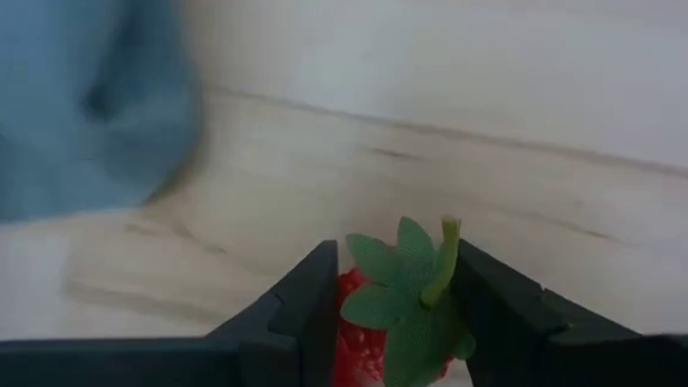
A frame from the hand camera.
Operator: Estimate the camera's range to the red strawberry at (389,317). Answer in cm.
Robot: 8.5
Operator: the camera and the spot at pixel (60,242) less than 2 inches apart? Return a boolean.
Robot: False
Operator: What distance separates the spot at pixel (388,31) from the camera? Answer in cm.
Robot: 11.2
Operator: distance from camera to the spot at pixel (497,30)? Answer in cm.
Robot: 10.8
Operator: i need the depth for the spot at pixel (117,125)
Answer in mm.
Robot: 93
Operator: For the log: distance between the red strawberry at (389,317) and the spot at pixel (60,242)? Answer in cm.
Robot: 11.4
